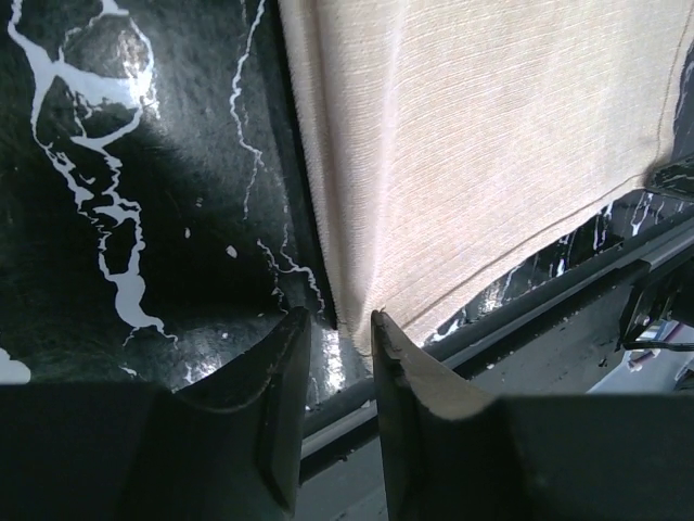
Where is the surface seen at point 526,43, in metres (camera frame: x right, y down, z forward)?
(0.071, -0.088, 0.168)

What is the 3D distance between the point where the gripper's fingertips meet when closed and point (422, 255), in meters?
0.05

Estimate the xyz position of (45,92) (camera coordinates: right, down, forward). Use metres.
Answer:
(-0.065, -0.037, 0.089)

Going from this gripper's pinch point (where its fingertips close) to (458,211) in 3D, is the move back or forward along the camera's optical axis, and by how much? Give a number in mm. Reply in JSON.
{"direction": "forward", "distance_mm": 31}

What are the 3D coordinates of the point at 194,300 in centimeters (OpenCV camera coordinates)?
(-4.7, 1.1, 12.9)

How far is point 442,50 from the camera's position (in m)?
0.14

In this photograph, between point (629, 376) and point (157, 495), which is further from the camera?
point (629, 376)

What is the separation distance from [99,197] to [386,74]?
8.4 cm

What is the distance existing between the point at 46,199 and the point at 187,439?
8.3 cm

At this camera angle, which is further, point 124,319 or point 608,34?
point 608,34

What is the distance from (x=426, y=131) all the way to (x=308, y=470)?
0.16 m

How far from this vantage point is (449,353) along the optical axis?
237 millimetres

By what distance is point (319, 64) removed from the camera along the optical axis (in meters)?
0.11

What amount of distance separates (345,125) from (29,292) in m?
0.09

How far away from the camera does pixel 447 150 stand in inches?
6.37

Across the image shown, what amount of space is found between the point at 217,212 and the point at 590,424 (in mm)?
110

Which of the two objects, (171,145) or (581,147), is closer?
(171,145)

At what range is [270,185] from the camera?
0.423 feet

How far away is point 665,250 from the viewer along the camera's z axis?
0.40 m

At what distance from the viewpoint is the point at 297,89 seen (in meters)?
0.12

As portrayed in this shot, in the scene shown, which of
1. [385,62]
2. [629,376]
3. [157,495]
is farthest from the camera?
[629,376]

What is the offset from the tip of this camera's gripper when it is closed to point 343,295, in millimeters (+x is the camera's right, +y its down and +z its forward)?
(0, -8, 8)

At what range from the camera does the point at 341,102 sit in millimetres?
117

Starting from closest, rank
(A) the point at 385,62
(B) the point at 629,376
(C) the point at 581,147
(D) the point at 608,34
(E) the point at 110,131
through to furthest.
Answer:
1. (E) the point at 110,131
2. (A) the point at 385,62
3. (D) the point at 608,34
4. (C) the point at 581,147
5. (B) the point at 629,376

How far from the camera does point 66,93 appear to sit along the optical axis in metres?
0.09

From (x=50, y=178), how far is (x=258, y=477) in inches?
3.23

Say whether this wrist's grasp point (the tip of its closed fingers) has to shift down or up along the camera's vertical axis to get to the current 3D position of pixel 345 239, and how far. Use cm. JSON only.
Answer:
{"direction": "up", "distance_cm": 2.8}
